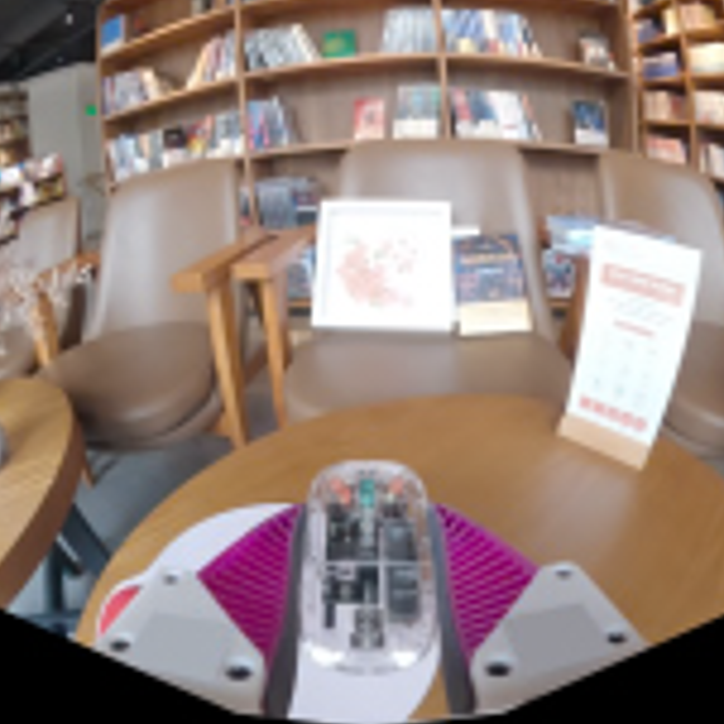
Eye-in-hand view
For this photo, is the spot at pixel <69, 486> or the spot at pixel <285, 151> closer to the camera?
The spot at pixel <69, 486>, by the look of it.

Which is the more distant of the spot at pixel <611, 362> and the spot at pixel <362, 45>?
The spot at pixel <362, 45> is the more distant one.

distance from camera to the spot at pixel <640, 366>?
Close to 32.8 cm.

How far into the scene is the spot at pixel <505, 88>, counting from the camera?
Depth: 160.3 cm.

